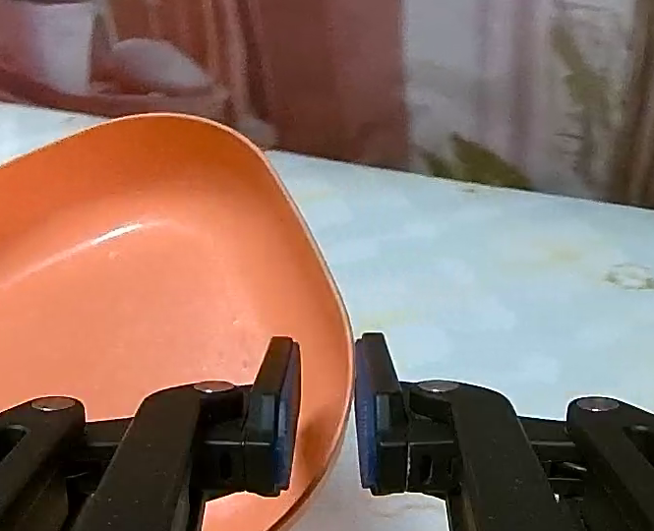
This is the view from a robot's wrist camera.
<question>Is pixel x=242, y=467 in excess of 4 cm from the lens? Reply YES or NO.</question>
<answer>YES</answer>
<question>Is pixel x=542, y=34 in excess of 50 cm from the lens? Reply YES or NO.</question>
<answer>NO</answer>
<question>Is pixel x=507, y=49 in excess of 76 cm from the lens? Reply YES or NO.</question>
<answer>NO</answer>
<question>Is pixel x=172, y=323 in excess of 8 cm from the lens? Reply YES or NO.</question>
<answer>YES</answer>
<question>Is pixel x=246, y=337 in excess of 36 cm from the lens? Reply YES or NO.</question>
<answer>NO</answer>
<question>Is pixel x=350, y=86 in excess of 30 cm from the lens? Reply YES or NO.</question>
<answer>YES</answer>
